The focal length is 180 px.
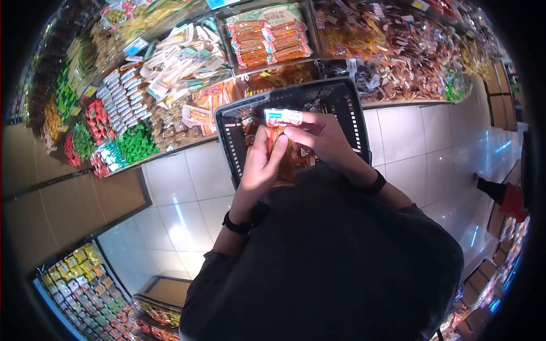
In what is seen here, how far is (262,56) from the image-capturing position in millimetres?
544

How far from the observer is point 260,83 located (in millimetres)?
645

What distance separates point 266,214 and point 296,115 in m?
0.219

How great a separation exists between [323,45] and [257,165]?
1.519 feet

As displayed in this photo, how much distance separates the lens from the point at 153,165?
1.578 metres

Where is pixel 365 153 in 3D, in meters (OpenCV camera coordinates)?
(0.330, -0.058, 0.524)

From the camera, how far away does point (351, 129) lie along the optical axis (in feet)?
1.892

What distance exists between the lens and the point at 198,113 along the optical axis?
74.0cm

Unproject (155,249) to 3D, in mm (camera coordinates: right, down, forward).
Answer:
(-1554, 1098, 1887)

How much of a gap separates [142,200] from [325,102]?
2048mm

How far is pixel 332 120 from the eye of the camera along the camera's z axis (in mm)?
272

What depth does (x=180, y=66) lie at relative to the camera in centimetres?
44.2

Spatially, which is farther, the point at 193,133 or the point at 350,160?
the point at 193,133

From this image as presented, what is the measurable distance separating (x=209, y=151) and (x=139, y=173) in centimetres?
98.5

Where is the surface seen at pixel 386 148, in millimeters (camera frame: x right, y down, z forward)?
(1117, -208, 1362)

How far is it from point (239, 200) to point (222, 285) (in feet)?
0.531

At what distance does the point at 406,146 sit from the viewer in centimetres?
133.2

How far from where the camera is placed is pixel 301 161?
2.227 feet

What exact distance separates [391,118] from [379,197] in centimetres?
149.0
